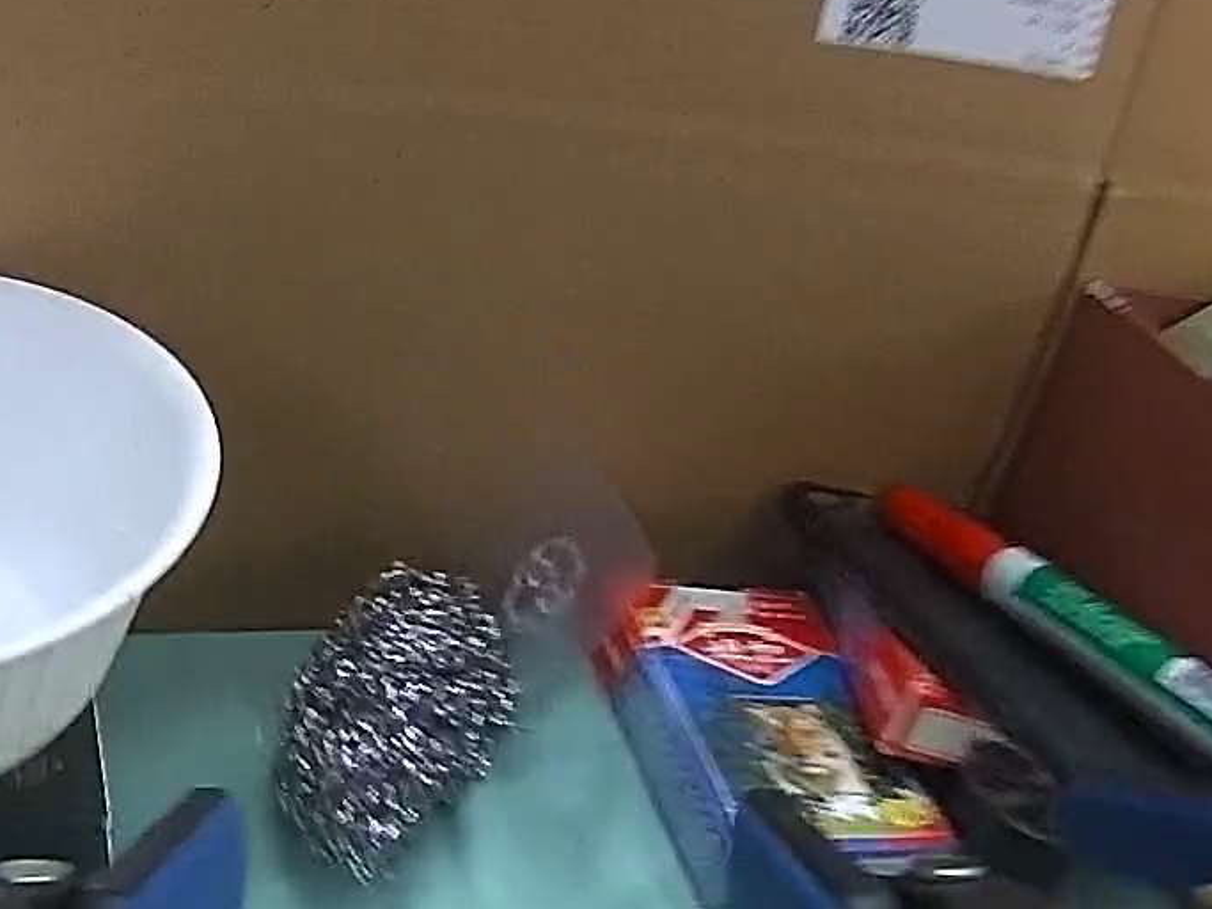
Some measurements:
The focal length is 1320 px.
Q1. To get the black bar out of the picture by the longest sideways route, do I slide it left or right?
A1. Left.

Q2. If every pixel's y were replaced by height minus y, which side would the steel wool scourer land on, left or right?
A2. Left.

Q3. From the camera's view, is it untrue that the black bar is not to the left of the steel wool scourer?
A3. No.

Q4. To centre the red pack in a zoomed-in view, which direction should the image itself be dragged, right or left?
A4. Left.

